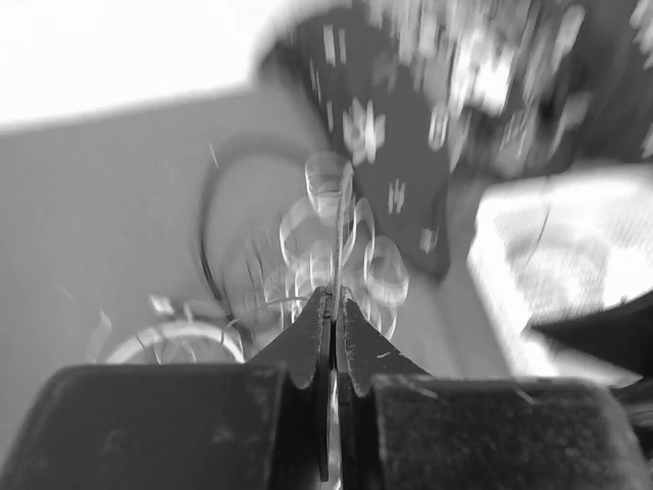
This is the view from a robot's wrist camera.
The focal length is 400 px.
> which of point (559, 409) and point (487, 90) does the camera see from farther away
point (487, 90)
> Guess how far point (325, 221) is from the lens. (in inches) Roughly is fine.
22 inches
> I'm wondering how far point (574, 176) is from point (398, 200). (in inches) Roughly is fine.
14 inches
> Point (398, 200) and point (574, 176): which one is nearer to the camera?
point (398, 200)
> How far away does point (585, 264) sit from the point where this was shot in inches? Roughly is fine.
25 inches
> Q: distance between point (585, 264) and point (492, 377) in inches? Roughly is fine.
28 inches
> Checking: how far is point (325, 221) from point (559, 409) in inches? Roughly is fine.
21 inches
